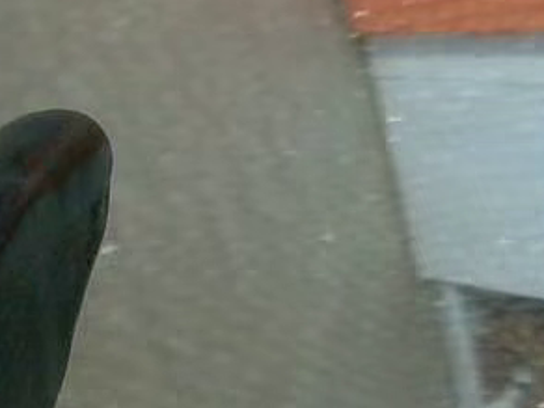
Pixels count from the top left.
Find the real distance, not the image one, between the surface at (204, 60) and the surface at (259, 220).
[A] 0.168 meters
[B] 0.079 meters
[B] 0.079 meters
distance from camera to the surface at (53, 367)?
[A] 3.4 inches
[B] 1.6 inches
[A] 3.4 inches
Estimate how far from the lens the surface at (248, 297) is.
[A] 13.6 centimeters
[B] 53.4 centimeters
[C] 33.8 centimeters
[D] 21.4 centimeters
[C] 33.8 centimeters
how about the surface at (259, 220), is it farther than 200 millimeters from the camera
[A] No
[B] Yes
[B] Yes
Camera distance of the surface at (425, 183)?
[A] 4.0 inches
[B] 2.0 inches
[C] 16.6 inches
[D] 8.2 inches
[C] 16.6 inches
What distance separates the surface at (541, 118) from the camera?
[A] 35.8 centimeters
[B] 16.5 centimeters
[A] 35.8 centimeters
